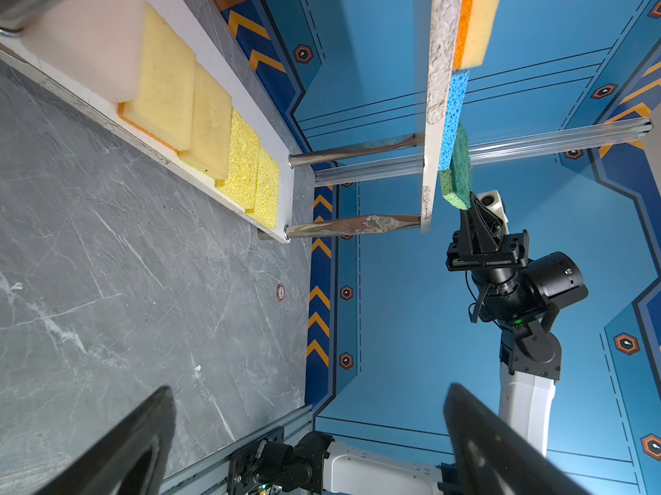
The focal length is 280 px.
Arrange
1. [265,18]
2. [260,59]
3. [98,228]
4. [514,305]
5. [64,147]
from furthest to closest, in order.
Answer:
[260,59] > [265,18] > [514,305] > [98,228] > [64,147]

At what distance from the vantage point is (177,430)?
36.9 centimetres

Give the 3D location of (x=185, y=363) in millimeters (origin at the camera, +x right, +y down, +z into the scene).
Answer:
(-211, 156, 390)

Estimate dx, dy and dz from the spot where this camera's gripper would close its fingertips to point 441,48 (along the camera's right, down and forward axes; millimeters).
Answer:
(76, -166, 83)

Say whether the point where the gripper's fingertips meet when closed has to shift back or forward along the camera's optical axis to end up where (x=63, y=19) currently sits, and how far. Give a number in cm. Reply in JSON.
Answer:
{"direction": "forward", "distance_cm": 8.5}

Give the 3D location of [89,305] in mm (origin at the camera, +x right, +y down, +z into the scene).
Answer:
(-249, 56, 271)

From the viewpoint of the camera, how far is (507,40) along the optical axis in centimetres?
60.4

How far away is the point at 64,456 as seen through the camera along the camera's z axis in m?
0.245

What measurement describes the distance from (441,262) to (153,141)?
2.647 ft

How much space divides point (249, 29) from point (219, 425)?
721 mm

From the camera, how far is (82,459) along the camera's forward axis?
60 millimetres

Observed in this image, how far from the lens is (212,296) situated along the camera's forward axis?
0.449 metres

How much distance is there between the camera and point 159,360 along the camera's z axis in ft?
1.143

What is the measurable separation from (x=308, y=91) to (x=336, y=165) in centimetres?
32.9

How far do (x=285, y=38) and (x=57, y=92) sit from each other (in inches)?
20.13

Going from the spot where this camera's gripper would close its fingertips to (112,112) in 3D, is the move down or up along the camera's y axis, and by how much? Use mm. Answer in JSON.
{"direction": "up", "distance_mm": 163}

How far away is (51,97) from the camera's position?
0.243m

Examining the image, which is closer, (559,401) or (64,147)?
(64,147)

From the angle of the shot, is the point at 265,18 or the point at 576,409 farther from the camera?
the point at 576,409

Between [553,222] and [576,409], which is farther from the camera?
[553,222]

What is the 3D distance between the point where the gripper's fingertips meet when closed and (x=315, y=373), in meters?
0.840

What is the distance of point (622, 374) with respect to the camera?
69.8 cm

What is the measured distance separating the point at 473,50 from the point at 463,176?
0.665 feet

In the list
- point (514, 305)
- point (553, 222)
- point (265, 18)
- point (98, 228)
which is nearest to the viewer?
point (98, 228)

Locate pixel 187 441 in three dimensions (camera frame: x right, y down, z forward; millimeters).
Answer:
(-206, 261, 389)

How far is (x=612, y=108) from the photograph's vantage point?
77.7 cm

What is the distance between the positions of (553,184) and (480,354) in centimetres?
50.7
